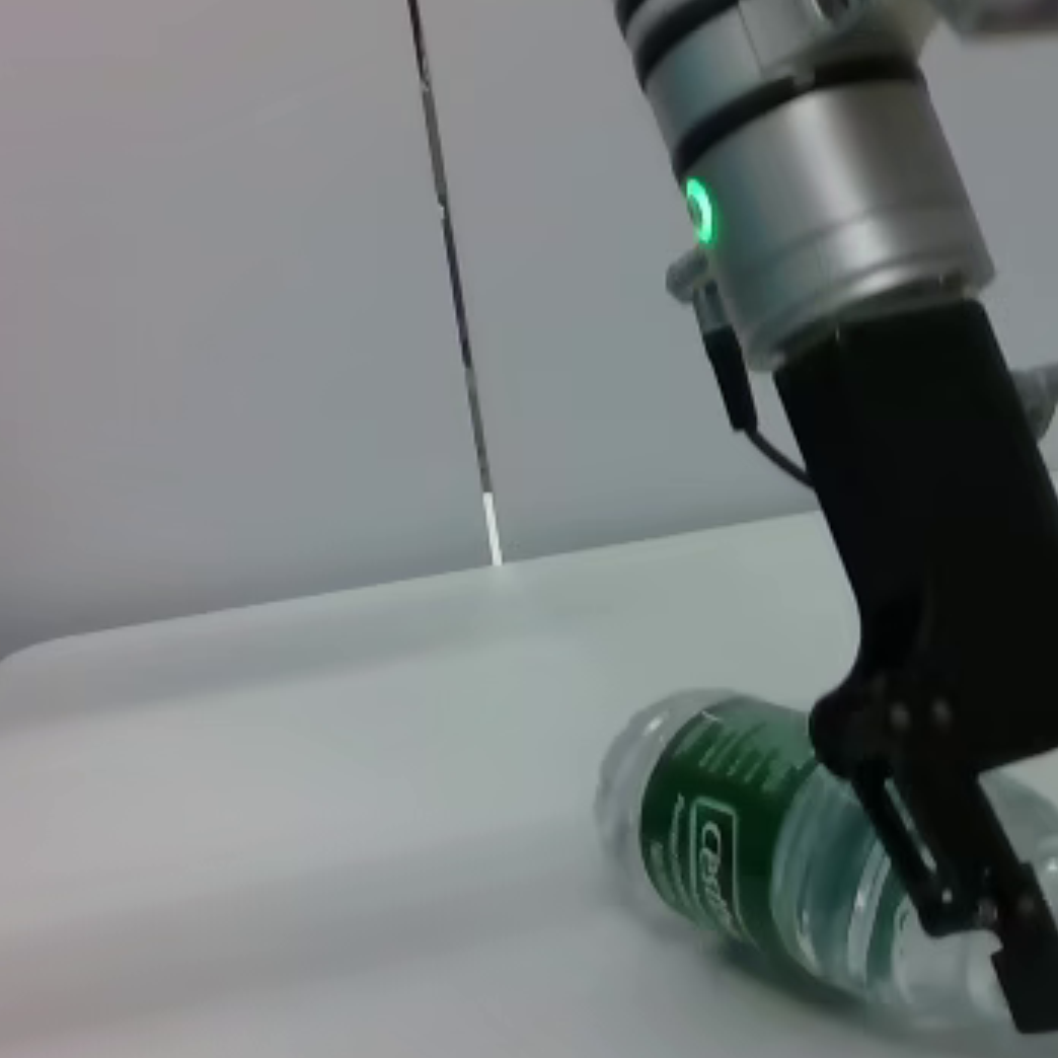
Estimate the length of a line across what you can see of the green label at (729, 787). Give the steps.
Actual size ≈ 6.0 cm
Edge pixels: (714, 928), (739, 699)
Size in pixels = √((739 - 714)² + (928 - 699)²) = 230 px
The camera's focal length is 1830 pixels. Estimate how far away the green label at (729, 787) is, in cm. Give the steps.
Depth = focal length × actual size / size in pixels = 1830 × 6.0 / 230 = 47.7 cm
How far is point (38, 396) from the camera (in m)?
0.792
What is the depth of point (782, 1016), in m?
0.443
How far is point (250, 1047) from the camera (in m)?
0.453
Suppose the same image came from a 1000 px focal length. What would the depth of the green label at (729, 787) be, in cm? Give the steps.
Depth = focal length × actual size / size in pixels = 1000 × 6.0 / 230 = 26.1 cm
